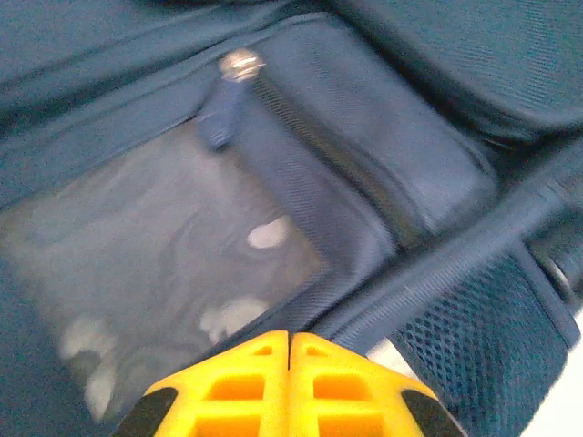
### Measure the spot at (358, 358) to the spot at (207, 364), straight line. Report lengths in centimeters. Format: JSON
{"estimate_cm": 3.2}

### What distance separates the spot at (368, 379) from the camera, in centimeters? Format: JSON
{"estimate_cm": 7.0}

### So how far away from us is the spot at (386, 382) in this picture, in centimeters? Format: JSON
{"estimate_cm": 6.7}

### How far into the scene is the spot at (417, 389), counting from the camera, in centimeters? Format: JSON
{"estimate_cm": 6.5}

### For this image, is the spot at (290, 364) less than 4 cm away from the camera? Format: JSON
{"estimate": false}

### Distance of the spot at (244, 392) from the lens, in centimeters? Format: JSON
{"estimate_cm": 7.4}

